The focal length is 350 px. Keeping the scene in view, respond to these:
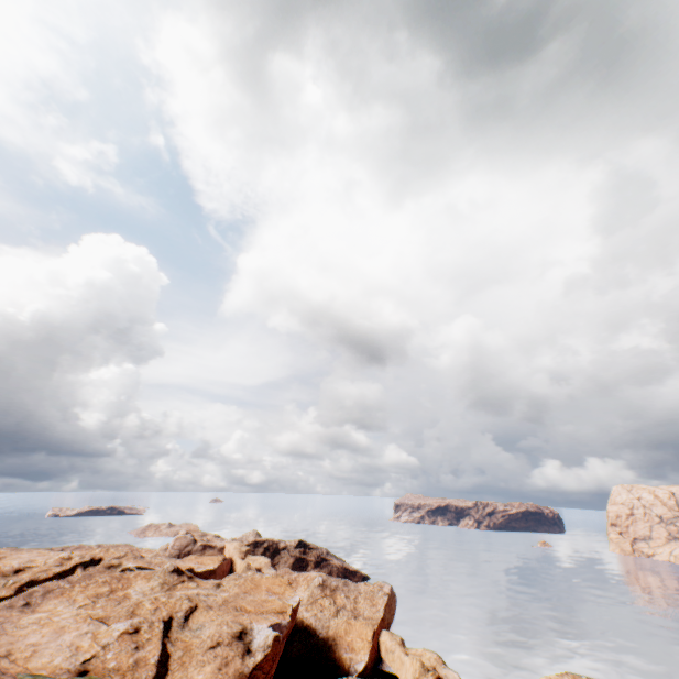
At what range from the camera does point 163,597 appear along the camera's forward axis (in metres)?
42.3

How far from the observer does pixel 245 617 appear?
38093mm

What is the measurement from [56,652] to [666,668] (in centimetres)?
8567

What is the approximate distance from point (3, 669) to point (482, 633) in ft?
238

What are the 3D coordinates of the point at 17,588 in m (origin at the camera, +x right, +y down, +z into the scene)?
(-49.48, 38.57, 52.74)

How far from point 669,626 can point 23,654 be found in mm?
110764

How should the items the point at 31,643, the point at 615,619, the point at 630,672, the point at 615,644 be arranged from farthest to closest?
the point at 615,619
the point at 615,644
the point at 630,672
the point at 31,643

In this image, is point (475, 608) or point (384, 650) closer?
point (384, 650)

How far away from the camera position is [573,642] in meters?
64.1

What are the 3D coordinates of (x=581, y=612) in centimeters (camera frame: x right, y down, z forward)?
(5460, 6234, 7923)

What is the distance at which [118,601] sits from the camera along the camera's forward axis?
46894 millimetres

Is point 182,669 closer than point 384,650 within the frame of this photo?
Yes

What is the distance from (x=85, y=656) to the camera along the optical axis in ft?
103

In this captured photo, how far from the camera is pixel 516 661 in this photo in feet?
185

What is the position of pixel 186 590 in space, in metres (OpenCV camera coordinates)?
(-22.37, 37.02, 50.47)

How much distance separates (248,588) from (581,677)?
40268mm

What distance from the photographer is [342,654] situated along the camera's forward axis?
50.1 metres

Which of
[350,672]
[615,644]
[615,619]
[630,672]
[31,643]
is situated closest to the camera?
[31,643]

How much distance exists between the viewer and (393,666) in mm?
47794

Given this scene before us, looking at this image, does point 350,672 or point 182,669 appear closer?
point 182,669

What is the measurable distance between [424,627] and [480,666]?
49.3 ft

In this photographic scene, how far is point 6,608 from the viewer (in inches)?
1591

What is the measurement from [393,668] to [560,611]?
55.5 m
